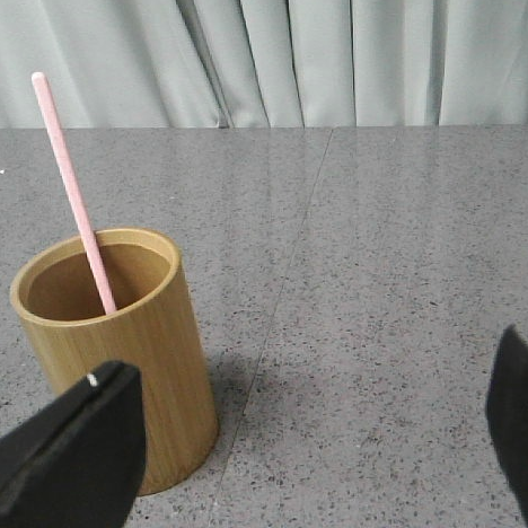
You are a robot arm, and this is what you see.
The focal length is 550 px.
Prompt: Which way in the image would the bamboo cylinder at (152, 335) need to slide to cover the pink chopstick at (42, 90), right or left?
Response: Left.

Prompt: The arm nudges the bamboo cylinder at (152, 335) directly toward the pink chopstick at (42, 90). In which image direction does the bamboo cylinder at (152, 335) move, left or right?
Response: Left.

